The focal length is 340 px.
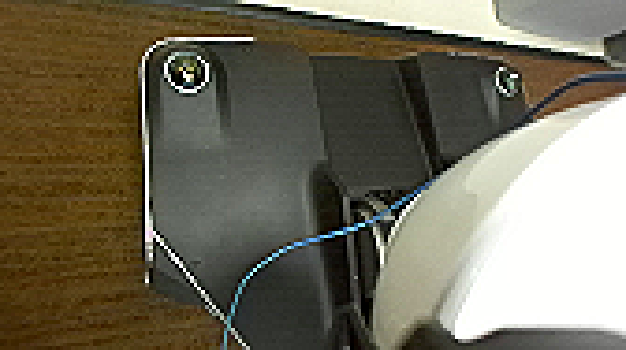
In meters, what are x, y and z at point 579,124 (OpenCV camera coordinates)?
(0.111, -0.021, 0.141)

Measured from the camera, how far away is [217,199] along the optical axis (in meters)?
0.411

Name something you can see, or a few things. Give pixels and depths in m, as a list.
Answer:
- white bowl (523, 232): 0.133 m

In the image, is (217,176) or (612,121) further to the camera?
(217,176)

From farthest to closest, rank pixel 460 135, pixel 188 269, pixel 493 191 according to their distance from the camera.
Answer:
pixel 460 135 → pixel 188 269 → pixel 493 191

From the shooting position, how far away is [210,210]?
405 mm

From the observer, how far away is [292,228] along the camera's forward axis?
1.395 feet

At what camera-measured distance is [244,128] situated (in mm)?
442

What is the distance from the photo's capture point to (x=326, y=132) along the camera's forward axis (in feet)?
1.690

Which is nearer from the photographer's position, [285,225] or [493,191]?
[493,191]

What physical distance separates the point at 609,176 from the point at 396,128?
43.2 cm

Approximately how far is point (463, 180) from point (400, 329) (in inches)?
2.99

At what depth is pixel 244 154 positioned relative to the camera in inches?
17.09

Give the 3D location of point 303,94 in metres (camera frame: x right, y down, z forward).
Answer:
(-0.013, -0.114, 0.479)

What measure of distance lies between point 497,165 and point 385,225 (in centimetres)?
22.9

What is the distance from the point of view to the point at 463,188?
15.6 cm

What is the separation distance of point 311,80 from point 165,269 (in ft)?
1.028

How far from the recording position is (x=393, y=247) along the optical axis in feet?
0.575
